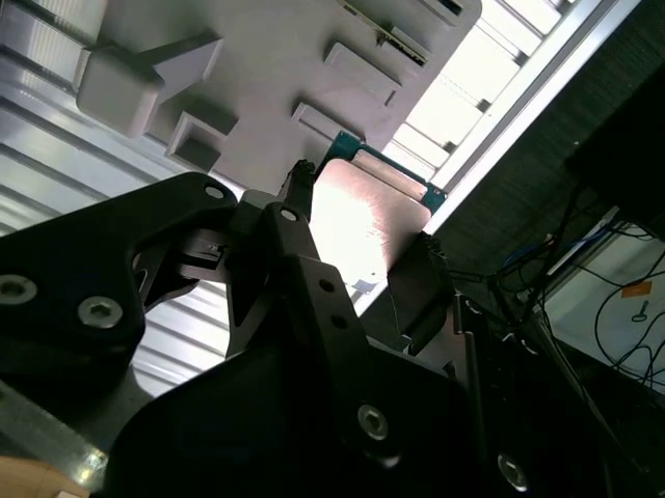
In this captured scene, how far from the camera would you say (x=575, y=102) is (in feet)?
3.606

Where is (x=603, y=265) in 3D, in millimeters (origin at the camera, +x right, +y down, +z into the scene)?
(811, 54, 1215)

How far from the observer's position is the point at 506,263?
1.356 metres

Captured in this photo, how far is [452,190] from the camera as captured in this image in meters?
0.354

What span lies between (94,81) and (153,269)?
0.408 ft

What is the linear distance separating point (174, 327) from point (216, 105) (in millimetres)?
248

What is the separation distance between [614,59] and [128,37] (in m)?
1.196

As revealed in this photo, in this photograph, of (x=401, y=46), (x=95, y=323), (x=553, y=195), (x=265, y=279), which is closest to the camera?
(x=95, y=323)

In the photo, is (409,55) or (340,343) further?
(409,55)

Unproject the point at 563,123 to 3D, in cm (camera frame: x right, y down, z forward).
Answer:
(64.5, -34.1, 113.1)

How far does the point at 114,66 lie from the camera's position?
16.9 centimetres

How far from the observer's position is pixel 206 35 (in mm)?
282

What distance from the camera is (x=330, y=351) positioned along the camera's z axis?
0.231ft

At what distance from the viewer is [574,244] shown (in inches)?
42.55

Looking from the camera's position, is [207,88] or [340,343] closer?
[340,343]

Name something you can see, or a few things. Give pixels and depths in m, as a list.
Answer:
- cpu (358, 222): 0.150 m
- fixture (271, 62): 0.295 m

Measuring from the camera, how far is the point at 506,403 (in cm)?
8.1

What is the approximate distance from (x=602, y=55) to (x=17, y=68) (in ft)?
4.042
